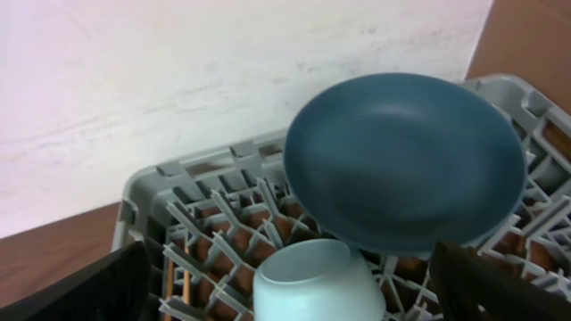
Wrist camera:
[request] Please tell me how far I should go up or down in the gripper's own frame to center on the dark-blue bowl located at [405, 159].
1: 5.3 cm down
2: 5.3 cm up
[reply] 1
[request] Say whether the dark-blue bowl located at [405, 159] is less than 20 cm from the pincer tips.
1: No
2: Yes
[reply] 1
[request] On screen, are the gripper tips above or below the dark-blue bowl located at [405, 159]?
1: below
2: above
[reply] 1
